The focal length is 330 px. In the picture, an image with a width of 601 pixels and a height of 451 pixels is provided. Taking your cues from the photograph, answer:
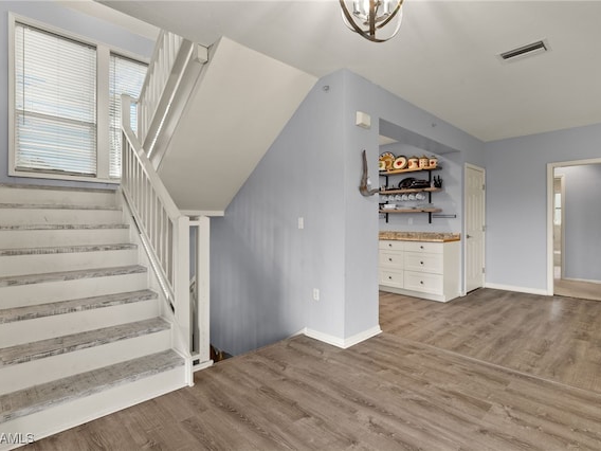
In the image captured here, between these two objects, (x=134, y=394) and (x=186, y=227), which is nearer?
(x=134, y=394)

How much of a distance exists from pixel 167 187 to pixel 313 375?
99.0 inches

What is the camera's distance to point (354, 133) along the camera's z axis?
3091 millimetres

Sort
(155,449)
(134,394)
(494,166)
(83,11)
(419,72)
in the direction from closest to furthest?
(155,449) → (134,394) → (419,72) → (83,11) → (494,166)

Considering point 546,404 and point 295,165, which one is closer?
point 546,404

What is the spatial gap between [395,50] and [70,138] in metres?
4.26

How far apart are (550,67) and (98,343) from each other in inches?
168

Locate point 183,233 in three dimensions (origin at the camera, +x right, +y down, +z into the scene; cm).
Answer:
(-85, 6, 242)

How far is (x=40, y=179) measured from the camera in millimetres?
4229

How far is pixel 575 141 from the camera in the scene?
4941 millimetres

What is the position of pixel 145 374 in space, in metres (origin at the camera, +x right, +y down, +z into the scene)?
(-0.98, 0.94, 2.11)

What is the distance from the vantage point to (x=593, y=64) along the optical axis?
2.97 meters

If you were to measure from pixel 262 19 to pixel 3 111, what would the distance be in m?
3.66

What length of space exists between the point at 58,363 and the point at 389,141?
18.2ft

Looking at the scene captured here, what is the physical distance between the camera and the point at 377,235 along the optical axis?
11.2 feet

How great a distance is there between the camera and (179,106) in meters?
3.07

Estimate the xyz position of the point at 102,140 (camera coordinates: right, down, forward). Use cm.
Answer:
(-278, -120, 468)

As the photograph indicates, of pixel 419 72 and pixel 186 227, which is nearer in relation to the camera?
pixel 186 227

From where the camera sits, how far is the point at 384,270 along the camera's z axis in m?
5.34

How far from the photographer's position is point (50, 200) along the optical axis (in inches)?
126

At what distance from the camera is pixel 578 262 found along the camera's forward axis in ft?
21.5

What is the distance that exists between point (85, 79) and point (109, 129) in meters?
0.69

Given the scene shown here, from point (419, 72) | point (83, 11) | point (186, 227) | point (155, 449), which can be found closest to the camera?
point (155, 449)
